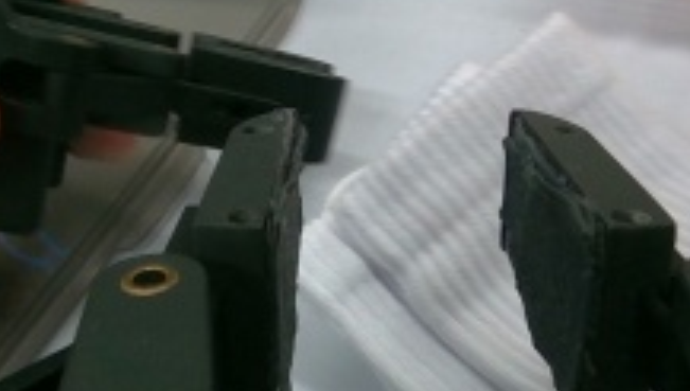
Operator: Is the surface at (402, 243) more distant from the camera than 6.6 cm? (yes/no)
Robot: Yes
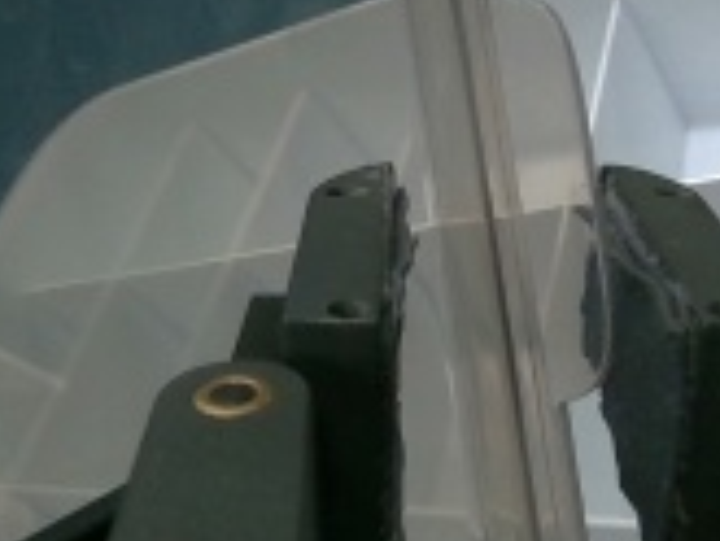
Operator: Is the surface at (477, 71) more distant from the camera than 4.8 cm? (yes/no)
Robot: Yes
